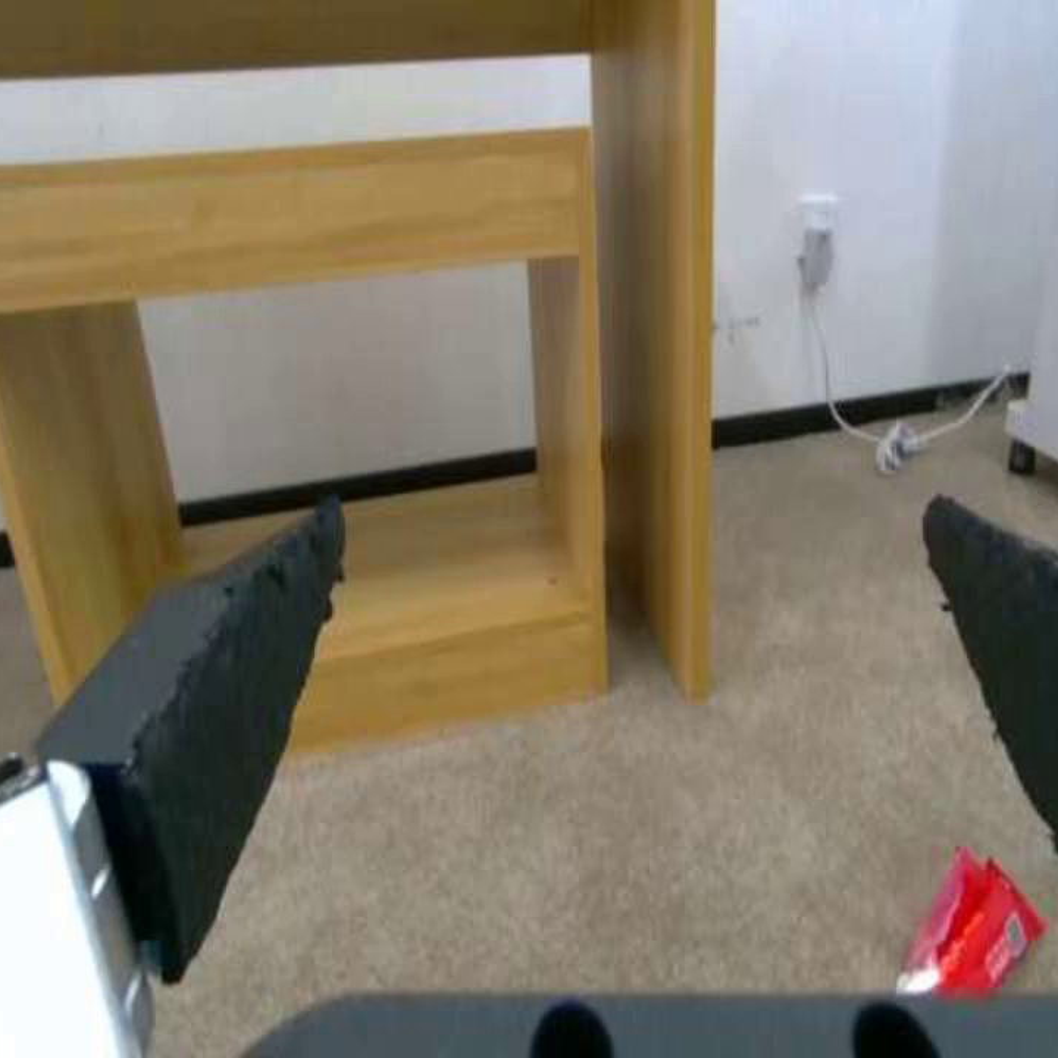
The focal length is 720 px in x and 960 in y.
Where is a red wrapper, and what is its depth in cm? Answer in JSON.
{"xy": [970, 923], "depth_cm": 56.2}
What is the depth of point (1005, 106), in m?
1.477
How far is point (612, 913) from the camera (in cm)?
63.8
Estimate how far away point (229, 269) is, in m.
0.667
